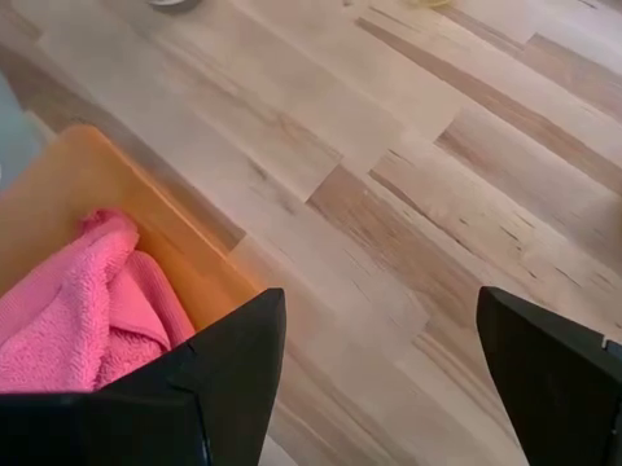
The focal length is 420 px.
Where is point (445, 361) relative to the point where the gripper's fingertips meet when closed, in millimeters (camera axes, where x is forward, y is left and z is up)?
(156, -66, -64)

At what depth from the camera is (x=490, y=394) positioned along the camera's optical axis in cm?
25.3

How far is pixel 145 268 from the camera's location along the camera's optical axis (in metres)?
0.305

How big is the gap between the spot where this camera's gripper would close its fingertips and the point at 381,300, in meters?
0.178

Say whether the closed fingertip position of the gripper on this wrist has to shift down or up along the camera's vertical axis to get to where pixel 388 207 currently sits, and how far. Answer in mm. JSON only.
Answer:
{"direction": "up", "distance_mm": 37}

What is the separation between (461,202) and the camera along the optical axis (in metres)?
0.283

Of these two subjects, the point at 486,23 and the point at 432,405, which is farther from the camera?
the point at 486,23

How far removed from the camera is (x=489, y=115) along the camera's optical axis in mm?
292

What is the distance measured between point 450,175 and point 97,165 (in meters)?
0.246

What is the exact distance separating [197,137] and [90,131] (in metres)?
0.080

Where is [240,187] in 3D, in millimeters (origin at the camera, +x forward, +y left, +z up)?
(324, 52, 35)

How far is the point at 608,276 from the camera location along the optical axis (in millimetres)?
252

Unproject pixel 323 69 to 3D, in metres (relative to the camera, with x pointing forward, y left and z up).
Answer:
(0.331, -0.010, 0.128)

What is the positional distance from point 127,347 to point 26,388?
50 mm

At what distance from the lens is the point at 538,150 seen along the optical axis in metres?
0.279

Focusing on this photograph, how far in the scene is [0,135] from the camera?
0.318 meters

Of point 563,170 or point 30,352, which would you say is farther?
point 563,170

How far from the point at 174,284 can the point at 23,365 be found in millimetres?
100

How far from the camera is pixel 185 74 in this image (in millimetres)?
359

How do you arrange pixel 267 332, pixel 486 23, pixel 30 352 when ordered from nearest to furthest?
pixel 267 332 < pixel 30 352 < pixel 486 23

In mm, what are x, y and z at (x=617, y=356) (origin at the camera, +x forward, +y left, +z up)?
(65, -51, -21)

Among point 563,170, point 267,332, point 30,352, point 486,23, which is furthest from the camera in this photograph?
point 486,23

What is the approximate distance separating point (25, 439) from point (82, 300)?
23.9 cm

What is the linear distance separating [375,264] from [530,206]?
0.112 metres

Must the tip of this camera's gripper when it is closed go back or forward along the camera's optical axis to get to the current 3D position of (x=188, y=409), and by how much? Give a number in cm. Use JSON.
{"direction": "back", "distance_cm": 5.1}

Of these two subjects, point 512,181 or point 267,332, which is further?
point 512,181

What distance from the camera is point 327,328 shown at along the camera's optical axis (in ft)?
0.935
